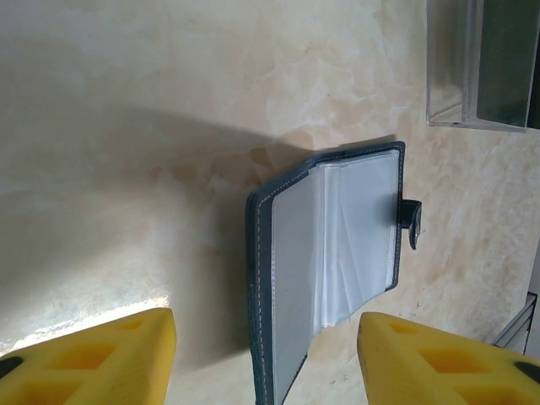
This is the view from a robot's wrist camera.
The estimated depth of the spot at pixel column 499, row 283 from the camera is 44.8 cm.
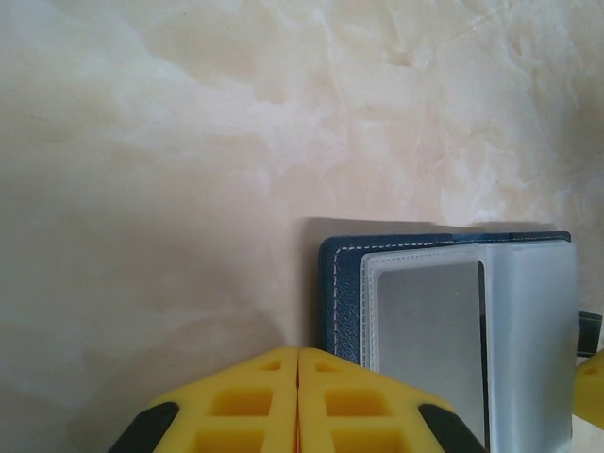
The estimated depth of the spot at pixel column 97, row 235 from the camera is 7.2 cm.
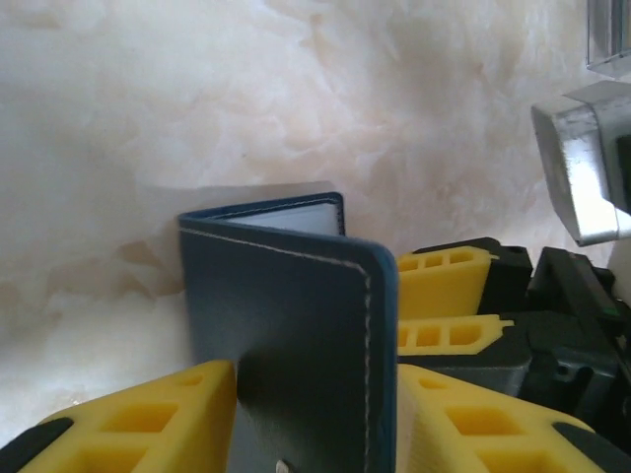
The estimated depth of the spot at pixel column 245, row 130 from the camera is 14.7 cm.
